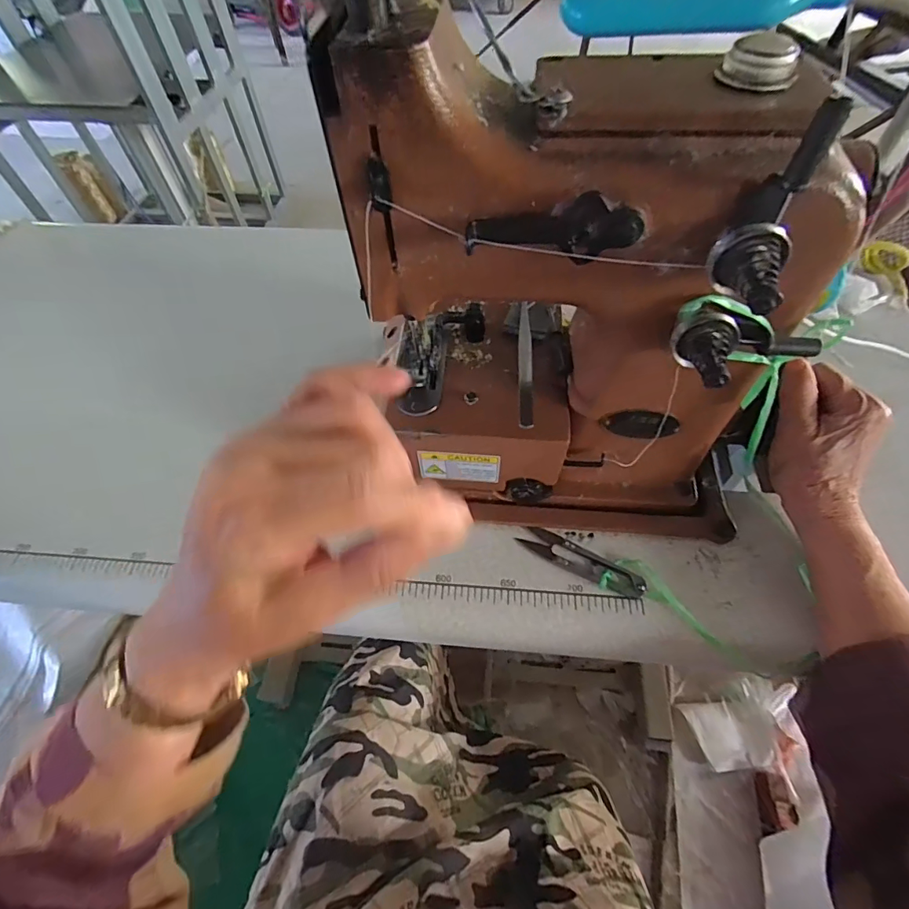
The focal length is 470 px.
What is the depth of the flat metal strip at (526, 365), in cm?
33.8
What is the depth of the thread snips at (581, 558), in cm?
36.8
